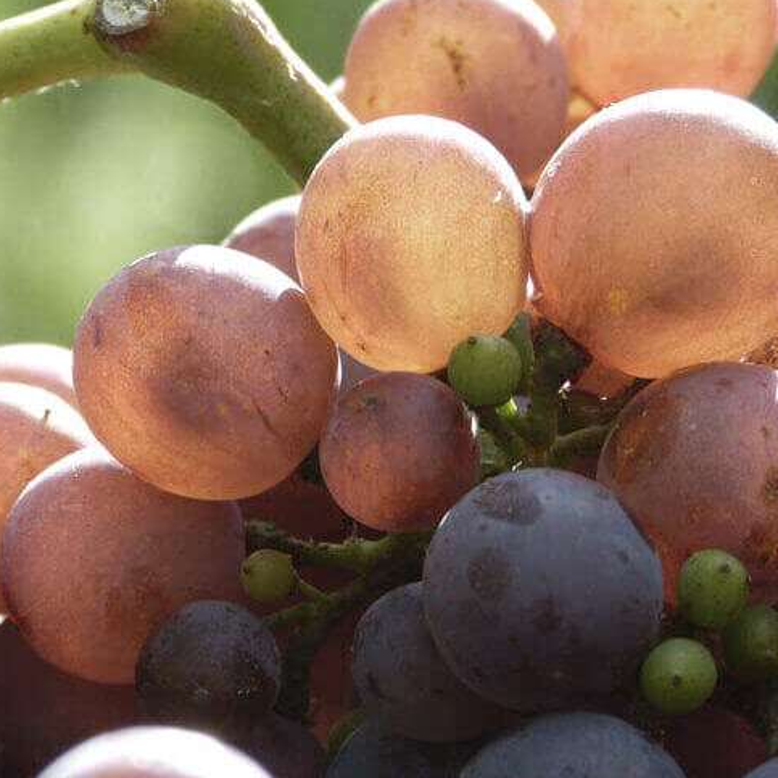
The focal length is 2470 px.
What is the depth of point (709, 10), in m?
0.187
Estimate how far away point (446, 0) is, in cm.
18.6
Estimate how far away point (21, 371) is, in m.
0.184
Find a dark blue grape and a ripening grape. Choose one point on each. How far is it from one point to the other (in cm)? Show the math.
Dark blue grape: pixel (540, 591), depth ≈ 13.3 cm
Ripening grape: pixel (203, 371), depth ≈ 15.1 cm
Gap in the image plane ≈ 2.2 cm
Depth gap = 15.1 − 13.3 = 1.8 cm
Straight-line distance = √(gap in the image plane² + depth gap²) = √(2.2² + 1.8²) = 2.8 cm
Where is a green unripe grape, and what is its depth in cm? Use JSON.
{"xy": [678, 675], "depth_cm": 13.4}
